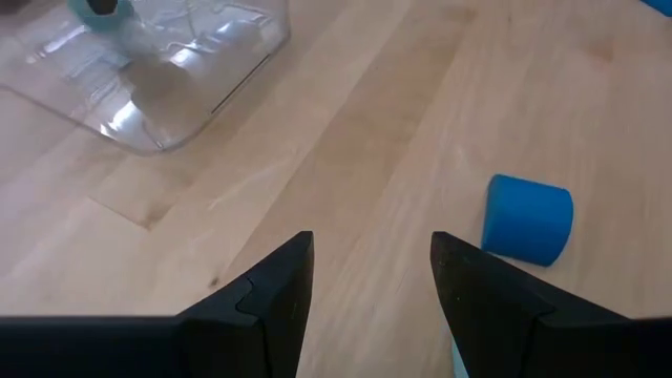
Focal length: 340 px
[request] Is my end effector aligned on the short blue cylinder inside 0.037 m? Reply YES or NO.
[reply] NO
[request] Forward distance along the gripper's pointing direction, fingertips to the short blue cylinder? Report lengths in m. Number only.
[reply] 0.035
